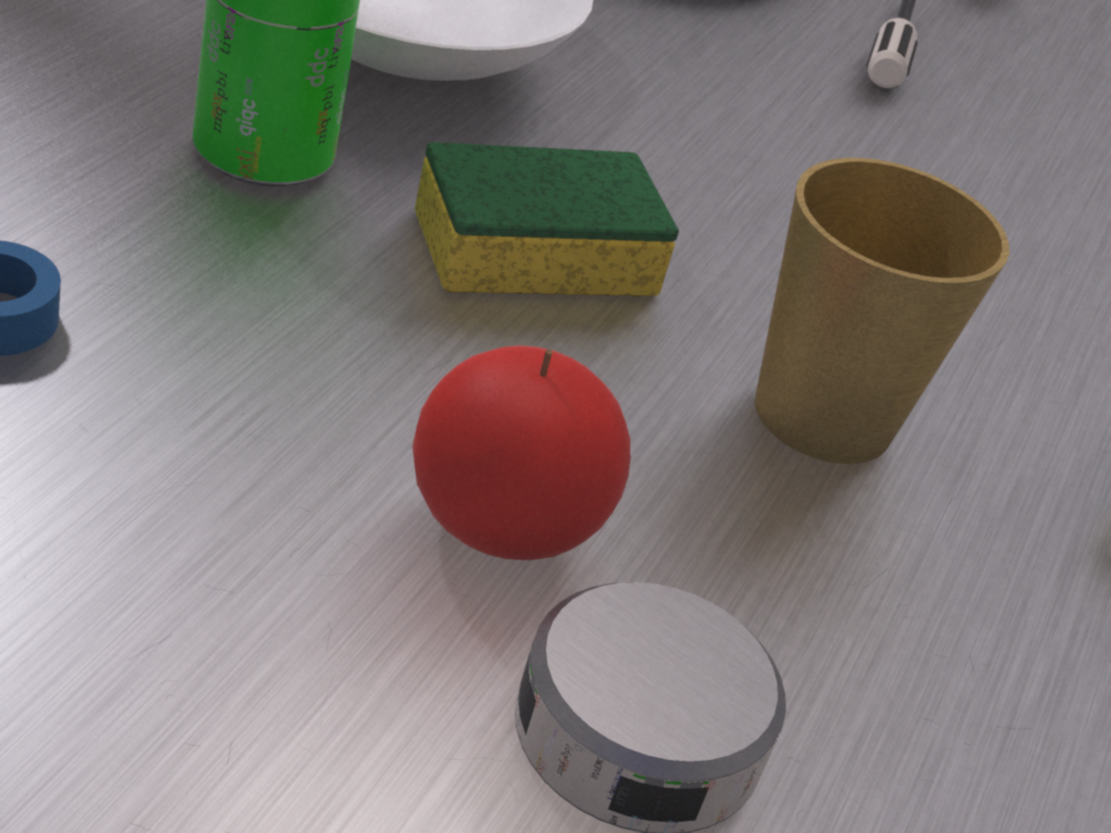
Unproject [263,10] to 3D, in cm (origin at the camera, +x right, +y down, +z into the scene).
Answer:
(-12.3, -17.1, 74.3)

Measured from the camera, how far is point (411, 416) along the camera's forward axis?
0.70 m

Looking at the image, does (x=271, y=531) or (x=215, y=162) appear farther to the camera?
(x=215, y=162)

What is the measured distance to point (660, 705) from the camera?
0.56 m

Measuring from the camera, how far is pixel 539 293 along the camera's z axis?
78.1cm

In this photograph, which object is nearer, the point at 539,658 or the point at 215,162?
the point at 539,658

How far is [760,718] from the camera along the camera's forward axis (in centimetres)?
56.1

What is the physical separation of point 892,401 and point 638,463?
0.10m

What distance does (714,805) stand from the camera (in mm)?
554

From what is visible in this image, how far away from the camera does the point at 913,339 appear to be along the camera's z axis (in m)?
0.68

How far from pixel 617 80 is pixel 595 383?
373 millimetres

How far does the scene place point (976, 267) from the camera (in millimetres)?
712

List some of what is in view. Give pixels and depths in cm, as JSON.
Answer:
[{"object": "cup", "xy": [865, 311], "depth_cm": 67.5}, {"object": "screwdriver", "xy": [893, 49], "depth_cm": 100.9}]

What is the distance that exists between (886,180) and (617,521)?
0.610ft

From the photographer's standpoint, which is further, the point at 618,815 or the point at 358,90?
the point at 358,90

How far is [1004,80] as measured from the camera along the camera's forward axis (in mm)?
1066

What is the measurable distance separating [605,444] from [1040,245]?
1.301 feet

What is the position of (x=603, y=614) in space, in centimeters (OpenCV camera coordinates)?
(1.6, 6.5, 58.2)
